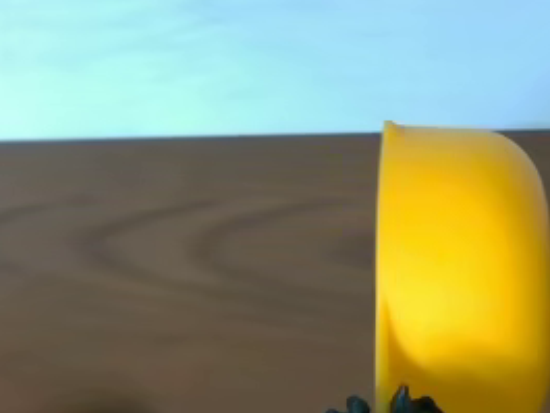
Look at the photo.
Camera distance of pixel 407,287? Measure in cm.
9.7 cm
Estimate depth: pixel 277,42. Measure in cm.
45.3 cm
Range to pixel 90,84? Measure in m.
0.540 m
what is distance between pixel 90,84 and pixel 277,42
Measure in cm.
16.7 cm
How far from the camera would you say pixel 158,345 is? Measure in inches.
17.0 in
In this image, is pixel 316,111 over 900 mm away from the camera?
No
